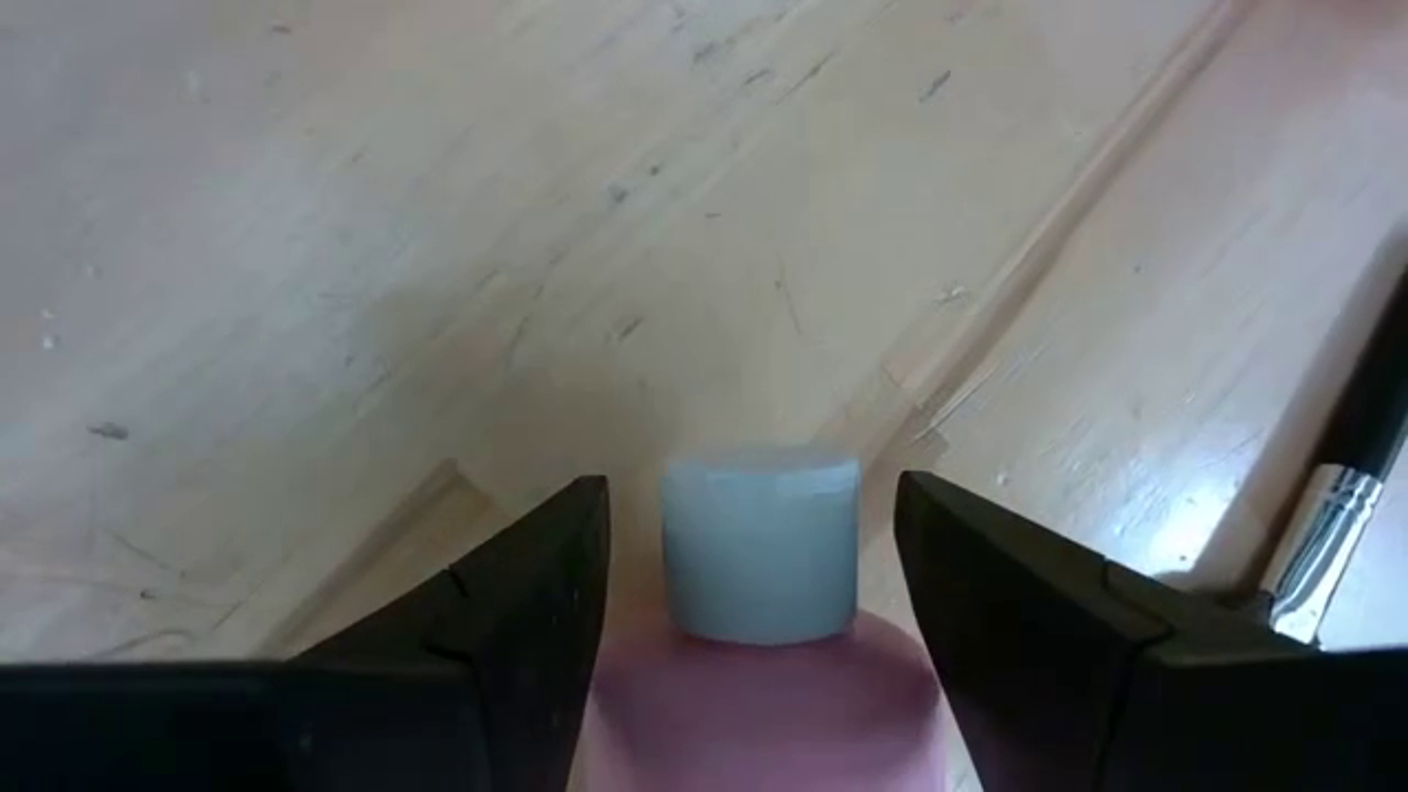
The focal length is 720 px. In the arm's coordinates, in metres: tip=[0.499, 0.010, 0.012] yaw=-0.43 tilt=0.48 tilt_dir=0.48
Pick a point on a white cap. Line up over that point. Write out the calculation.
White cap: pixel (760, 504)
Where the gripper would land: (770, 513)
Gap right in the image ~ -0.005 m
Gap up in the image ~ 0.002 m
Image right, in the arm's axes = (cos(yaw), sin(yaw)) = (cos(-0.43), sin(-0.43)) = (0.909, -0.417)
Image up, in the arm's axes = (-sin(yaw), cos(yaw)) = (0.417, 0.909)
Move = gap right * image right + gap up * image up = -0.005 * (0.909, -0.417) + 0.002 * (0.417, 0.909) = (-0.004, 0.004) m
Goal = tip + move = (0.499, 0.010) + (-0.004, 0.004) = (0.495, 0.014) m
Length of the move = sqrt((-0.004)**2 + 0.004**2) = 0.006 m
Lined up before the move (within 0.02 m)? 0.006 < 0.02, so yes
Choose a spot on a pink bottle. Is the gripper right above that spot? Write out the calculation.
Pink bottle: pixel (775, 694)
Where the gripper would land: (770, 513)
Gap right in the image ~ -0.004 m
Gap up in the image ~ -0.023 m
Image right, in the arm's axes = (cos(yaw), sin(yaw)) = (cos(-0.43), sin(-0.43)) = (0.909, -0.417)
Image up, in the arm's axes = (-sin(yaw), cos(yaw)) = (0.417, 0.909)
Move = gap right * image right + gap up * image up = -0.004 * (0.909, -0.417) + (-0.023) * (0.417, 0.909) = (-0.013, -0.019) m
Goal = tip + move = (0.499, 0.010) + (-0.013, -0.019) = (0.486, -0.009) m
Length of the move = sqrt((-0.013)**2 + (-0.019)**2) = 0.023 m
Lined up (within 0.02 m)? 0.023 >= 0.02, so no
